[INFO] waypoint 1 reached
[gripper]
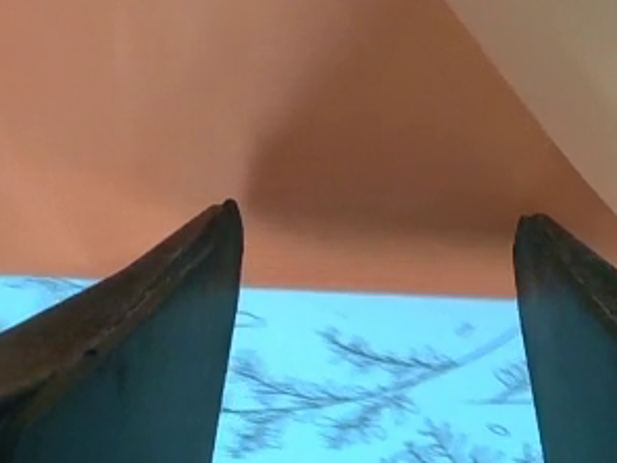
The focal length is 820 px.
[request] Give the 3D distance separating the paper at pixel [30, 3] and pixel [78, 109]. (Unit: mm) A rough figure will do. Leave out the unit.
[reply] 25
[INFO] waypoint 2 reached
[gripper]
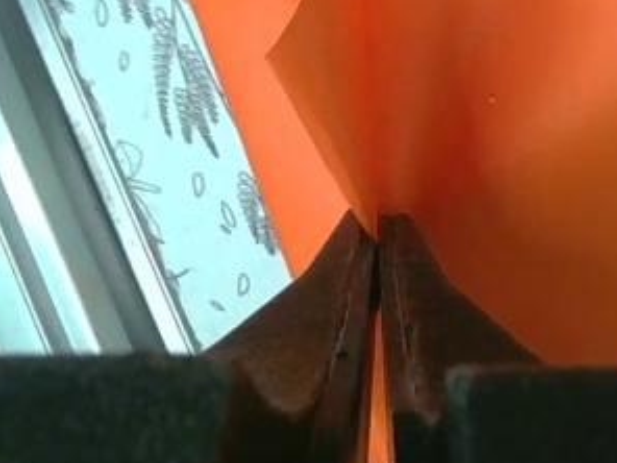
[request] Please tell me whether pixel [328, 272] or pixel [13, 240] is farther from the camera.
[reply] pixel [13, 240]
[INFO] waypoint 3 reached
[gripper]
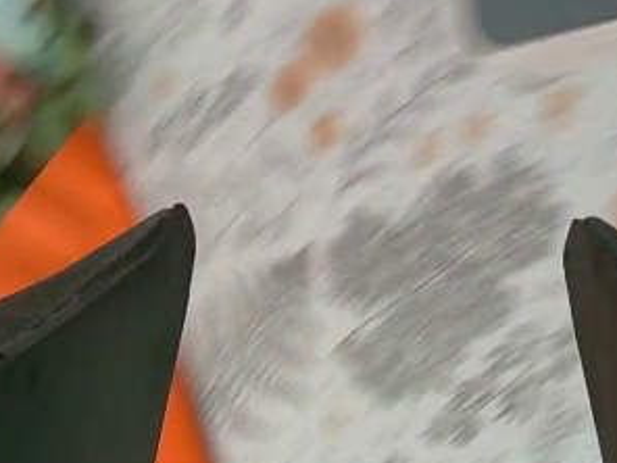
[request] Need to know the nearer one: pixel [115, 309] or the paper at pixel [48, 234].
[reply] pixel [115, 309]
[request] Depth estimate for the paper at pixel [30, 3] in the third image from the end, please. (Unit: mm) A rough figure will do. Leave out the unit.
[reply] 174
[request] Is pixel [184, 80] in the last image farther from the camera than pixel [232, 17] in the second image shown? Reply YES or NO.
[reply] YES
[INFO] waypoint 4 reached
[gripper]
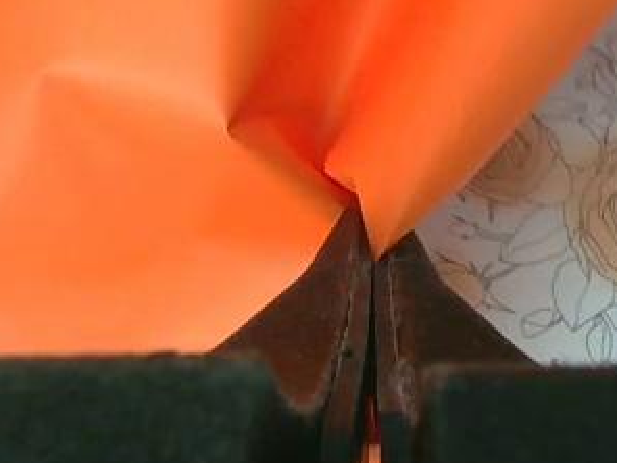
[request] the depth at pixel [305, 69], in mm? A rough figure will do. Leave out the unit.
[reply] 153
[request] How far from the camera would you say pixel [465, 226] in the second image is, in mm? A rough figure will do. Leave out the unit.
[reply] 152
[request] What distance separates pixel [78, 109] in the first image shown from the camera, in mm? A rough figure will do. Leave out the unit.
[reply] 185
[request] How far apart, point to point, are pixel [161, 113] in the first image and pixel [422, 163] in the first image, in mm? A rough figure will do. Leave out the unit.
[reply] 59
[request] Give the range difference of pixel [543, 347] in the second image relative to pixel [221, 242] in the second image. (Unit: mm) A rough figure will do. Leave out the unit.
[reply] -37
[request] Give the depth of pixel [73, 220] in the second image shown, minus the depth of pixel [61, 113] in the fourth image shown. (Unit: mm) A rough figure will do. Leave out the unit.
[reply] 44
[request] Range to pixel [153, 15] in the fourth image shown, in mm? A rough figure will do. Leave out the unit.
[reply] 155
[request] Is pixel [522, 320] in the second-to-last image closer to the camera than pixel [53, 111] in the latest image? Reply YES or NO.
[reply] NO
